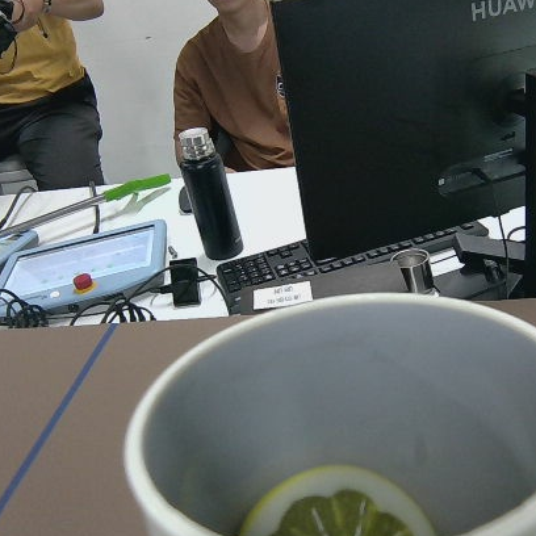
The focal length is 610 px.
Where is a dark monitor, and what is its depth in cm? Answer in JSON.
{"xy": [405, 66], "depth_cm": 66.6}
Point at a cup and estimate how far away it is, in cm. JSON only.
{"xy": [446, 396], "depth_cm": 15.8}
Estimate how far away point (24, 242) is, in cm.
117.8
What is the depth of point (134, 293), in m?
1.002
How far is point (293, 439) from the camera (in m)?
0.162
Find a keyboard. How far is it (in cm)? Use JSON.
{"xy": [290, 260], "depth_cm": 101.0}
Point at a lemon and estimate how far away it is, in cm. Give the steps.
Position in the image: (329, 510)
Opposite edges: (251, 511), (421, 511)
Span in pixels = 421 - 251 = 170 px
Real span: about 4.5 cm
Distance from the camera = focal length * real span / span in pixels = 610 * 4.5 / 170 = 16.1 cm
